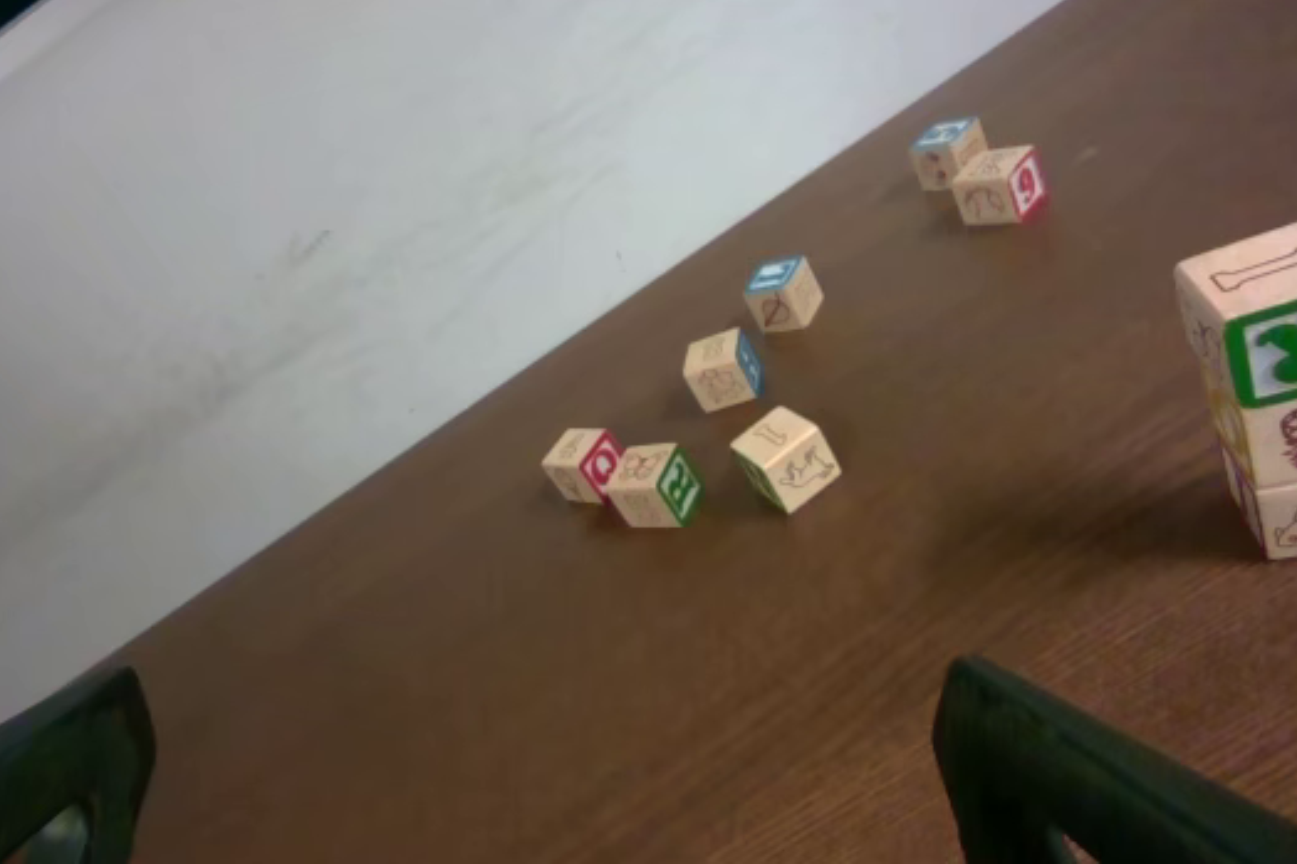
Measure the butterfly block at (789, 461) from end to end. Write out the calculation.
Actual span: about 3.8 cm
Edge pixels: (760, 422), (813, 493)
Span in the image = sqrt((813 - 760)^2 + (493 - 422)^2) = 89 px
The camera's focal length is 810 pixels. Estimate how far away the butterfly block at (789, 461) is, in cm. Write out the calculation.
Depth = focal length * actual span / span in the image = 810 * 3.8 / 89 = 34.6 cm
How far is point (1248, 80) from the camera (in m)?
0.41
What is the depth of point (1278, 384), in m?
0.20
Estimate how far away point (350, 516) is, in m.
0.61
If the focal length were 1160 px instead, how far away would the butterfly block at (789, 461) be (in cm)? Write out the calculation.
Depth = focal length * actual span / span in the image = 1160 * 3.8 / 89 = 49.5 cm
